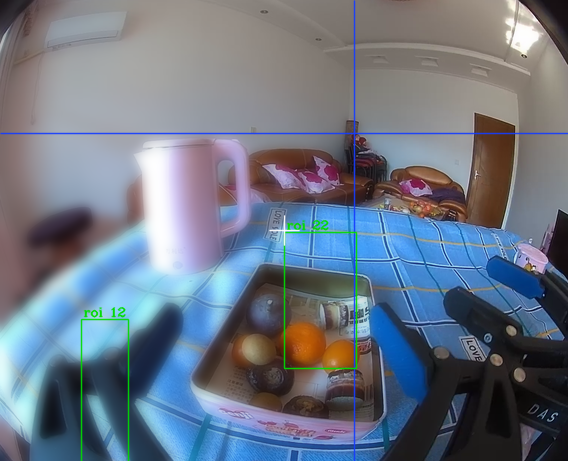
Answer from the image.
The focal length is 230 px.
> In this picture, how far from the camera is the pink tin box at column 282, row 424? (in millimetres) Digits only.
119
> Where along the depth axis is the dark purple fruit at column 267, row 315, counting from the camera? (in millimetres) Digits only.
220
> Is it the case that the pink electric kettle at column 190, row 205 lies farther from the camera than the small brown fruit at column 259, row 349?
Yes.
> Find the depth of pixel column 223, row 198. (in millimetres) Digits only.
1188
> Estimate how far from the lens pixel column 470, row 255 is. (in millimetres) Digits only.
410
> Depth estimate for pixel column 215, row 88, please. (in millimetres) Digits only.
2108
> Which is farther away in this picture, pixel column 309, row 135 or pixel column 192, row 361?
pixel column 309, row 135
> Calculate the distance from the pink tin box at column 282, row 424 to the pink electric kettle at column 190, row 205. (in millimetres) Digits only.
309
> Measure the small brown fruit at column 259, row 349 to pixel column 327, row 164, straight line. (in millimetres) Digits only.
3311
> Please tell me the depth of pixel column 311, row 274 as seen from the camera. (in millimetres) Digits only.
299
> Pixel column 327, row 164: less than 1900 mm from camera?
No.
